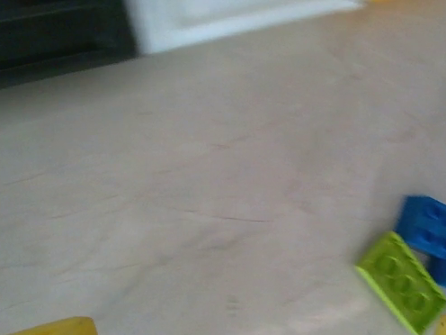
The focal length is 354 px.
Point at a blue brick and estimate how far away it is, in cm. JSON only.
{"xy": [428, 225], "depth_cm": 21.4}
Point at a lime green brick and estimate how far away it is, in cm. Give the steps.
Position in the image: (402, 283)
Edges: (371, 245), (434, 319)
Apparent size = √((434 − 371)² + (319 − 245)²) = 97 px
Real size ≈ 6.4 cm
Depth = focal length × real size / apparent size = 354 × 6.4 / 97 = 23.4 cm
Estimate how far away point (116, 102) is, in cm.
18.5
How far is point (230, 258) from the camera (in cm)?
20.2
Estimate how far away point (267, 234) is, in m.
0.208
